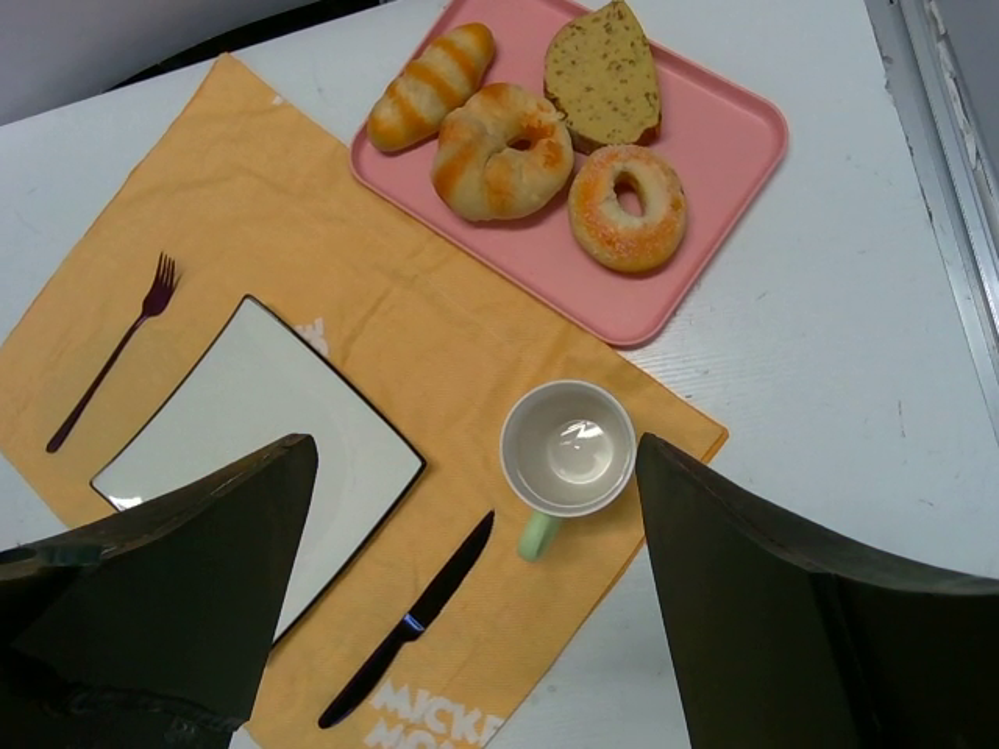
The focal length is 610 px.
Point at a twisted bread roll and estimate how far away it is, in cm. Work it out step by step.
Pixel: (439, 81)
Opposite edges: (375, 146), (488, 29)
Size in the image = sqrt((488 - 375)^2 + (146 - 29)^2) = 163 px
Actual size: about 13.2 cm
Distance = focal length * actual size / size in the image = 610 * 13.2 / 163 = 49.4 cm
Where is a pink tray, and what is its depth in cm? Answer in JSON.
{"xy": [723, 139], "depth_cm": 46.7}
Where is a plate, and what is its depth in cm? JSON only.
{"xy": [261, 386], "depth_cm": 50.8}
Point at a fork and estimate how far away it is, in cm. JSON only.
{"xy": [161, 289], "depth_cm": 55.2}
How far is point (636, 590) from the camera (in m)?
0.439
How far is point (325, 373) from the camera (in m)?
0.496
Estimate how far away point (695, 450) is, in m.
0.439
